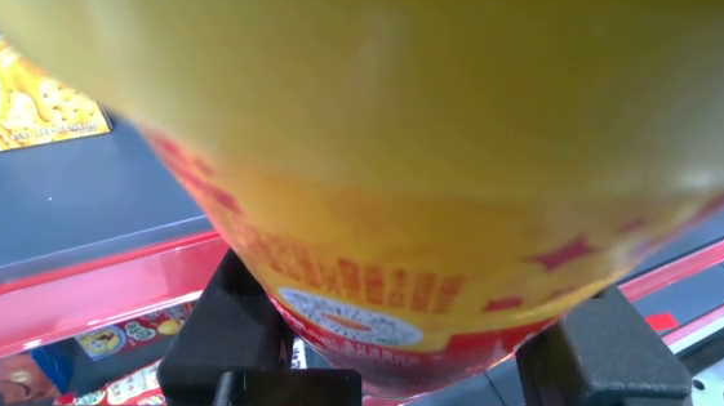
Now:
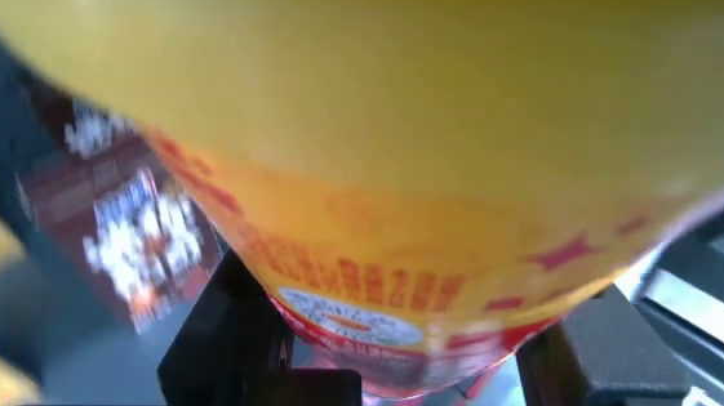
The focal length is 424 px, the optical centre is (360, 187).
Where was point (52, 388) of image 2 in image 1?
[122, 136]
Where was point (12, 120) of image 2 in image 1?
out of view
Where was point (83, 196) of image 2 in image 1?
out of view
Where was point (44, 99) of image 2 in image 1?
out of view
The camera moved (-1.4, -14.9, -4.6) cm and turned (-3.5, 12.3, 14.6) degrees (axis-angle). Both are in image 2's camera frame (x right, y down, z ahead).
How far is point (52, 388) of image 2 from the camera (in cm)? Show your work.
In image 1: (122, 136)
Lens distortion: small
Without the rotation = (122, 136) rotated by (3.5, -12.3, -14.6) degrees = (-28, 184)
Disparity in y = 184 − 388 = -204 px
Pixels from centre = 184 − 187 = -3 px
Depth = (focal length × move down − pixels from centre × move ahead) ÷ disparity = (424 × (-14.9) − (-3) × (-4.6)) ÷ (-204) = (-6317.6 − 13.8) ÷ (-204) = -6331.4 ÷ (-204) = 31.0 cm
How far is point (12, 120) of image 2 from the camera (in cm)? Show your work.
In image 1: out of view, so can't triangulate
Estimated depth ≈ 36.0 cm
